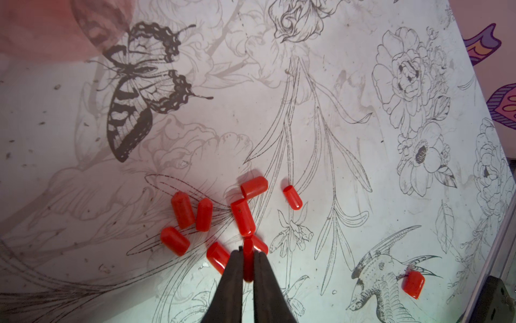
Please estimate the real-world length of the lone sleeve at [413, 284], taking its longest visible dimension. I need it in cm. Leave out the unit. 2.4
